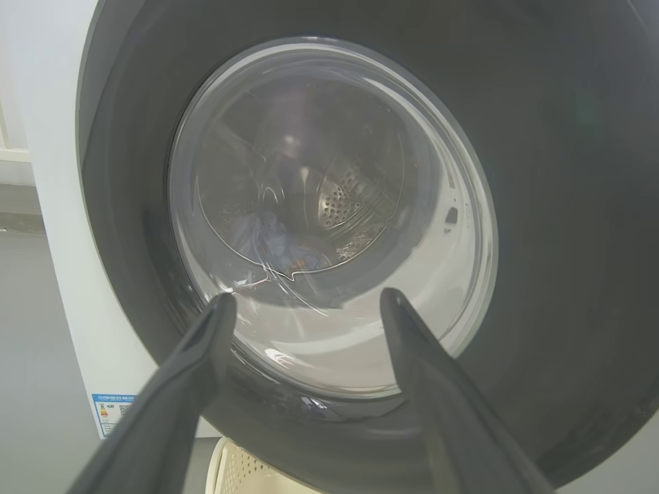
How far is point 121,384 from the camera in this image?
0.469m

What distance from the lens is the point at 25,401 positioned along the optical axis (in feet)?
1.662

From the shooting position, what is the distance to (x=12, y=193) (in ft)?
3.067

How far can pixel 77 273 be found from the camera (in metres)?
0.362

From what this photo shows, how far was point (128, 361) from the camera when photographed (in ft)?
1.473

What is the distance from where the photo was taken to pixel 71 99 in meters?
0.273

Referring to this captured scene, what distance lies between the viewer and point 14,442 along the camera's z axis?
0.456 m
